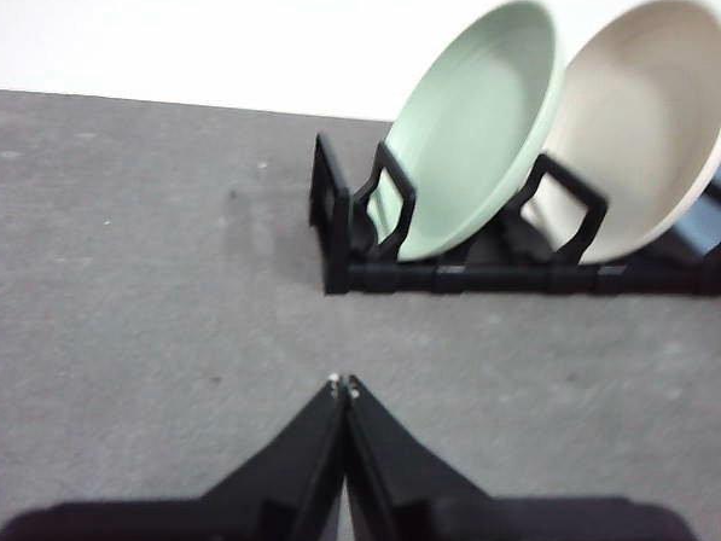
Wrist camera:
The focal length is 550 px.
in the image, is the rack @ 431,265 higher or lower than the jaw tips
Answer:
The rack @ 431,265 is higher in the image.
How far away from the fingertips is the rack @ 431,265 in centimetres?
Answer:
The gap is 28.8 cm.
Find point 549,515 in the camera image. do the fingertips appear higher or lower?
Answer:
In the camera image, the fingertips appear higher than point 549,515.
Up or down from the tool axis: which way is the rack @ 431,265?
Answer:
Move the gripper down.
